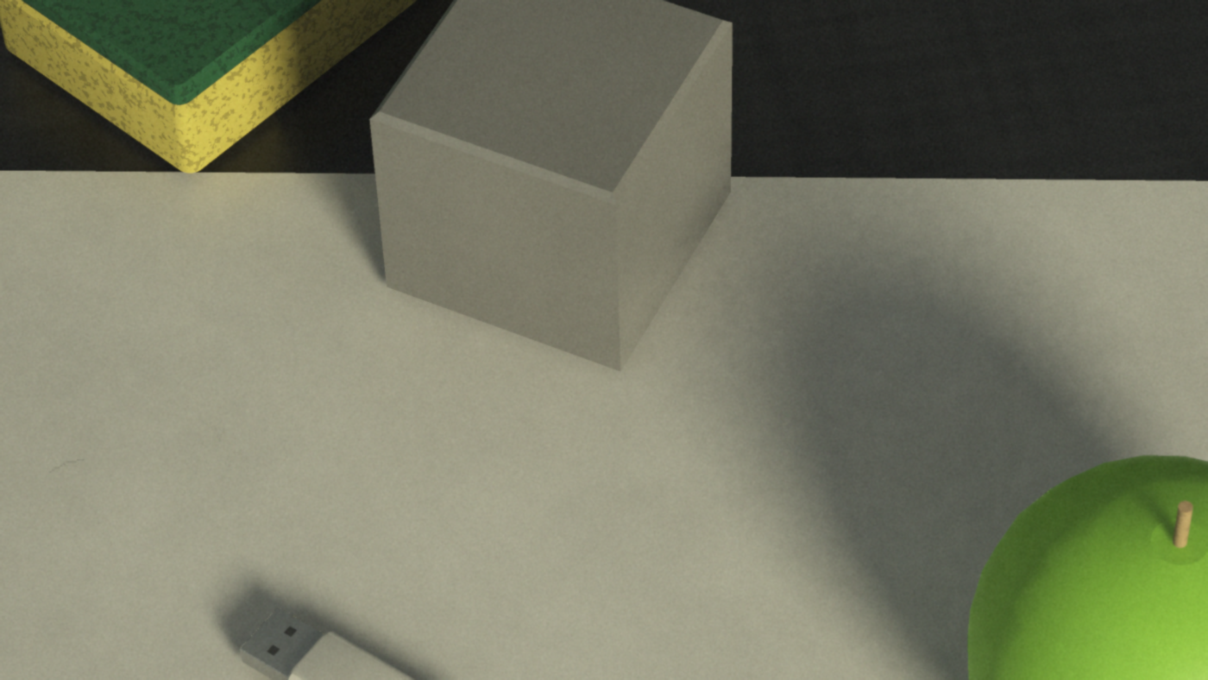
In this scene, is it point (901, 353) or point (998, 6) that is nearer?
point (901, 353)

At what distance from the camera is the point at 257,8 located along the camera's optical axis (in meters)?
0.788

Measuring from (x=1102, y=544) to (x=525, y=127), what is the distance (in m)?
0.150

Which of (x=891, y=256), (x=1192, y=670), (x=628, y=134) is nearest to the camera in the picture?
(x=1192, y=670)

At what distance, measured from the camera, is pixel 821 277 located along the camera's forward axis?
2.539ft

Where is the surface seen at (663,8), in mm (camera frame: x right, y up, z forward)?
(12, 67, 749)

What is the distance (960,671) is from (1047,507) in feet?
0.186

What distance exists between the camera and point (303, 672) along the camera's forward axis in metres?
0.704

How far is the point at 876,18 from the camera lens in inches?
32.35

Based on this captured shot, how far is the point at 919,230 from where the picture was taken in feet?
2.564

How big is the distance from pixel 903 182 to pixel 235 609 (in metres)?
0.173

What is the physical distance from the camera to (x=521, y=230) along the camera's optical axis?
73.8cm

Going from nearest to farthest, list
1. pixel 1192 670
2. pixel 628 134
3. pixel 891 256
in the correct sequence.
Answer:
pixel 1192 670 < pixel 628 134 < pixel 891 256

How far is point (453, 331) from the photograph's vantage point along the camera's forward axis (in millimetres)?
767

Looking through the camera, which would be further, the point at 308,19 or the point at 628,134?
the point at 308,19

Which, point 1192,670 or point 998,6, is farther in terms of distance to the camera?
point 998,6

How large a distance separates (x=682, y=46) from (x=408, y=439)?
9.6 centimetres

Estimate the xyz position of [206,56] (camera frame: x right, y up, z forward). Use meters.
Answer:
(-0.083, 0.059, 0.779)

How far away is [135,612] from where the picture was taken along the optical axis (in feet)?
2.372

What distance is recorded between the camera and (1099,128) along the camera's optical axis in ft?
2.623

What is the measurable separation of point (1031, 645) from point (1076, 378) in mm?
116

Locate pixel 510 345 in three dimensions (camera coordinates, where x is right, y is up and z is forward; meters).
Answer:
(-0.019, -0.001, 0.764)

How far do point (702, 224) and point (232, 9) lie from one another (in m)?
0.110
